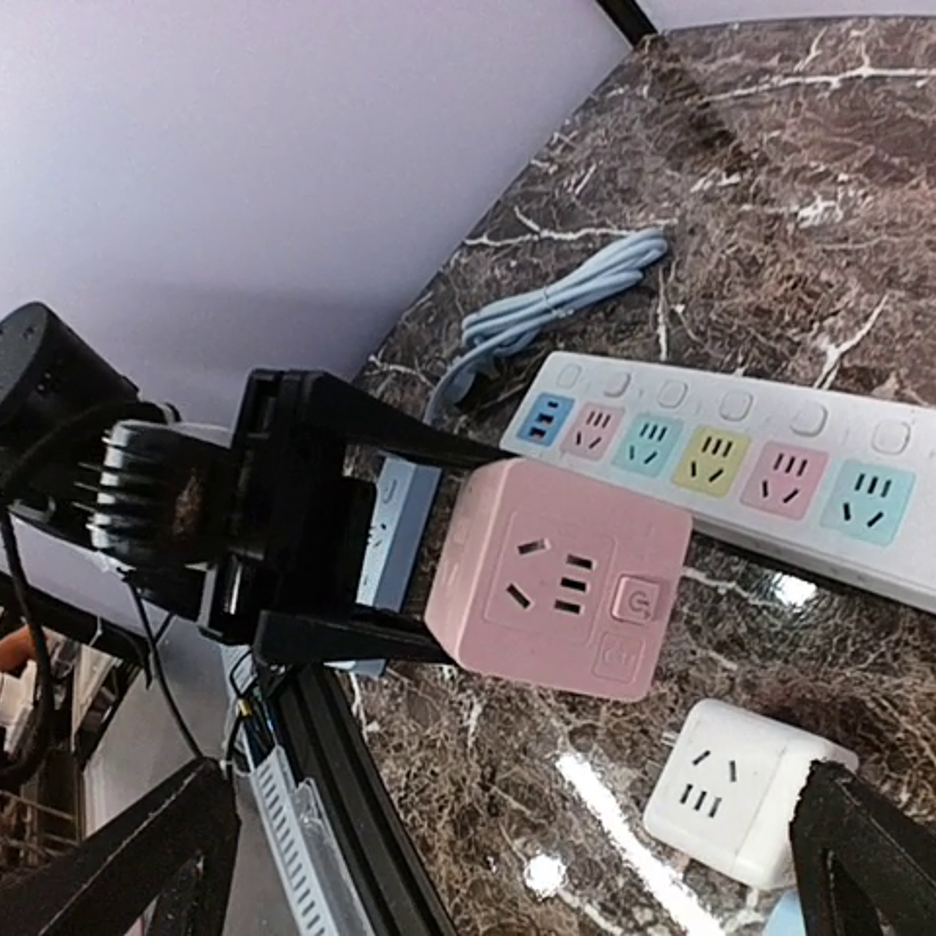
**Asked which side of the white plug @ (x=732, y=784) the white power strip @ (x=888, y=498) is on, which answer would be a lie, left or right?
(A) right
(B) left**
B

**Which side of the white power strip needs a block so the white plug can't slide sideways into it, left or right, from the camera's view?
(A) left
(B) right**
A

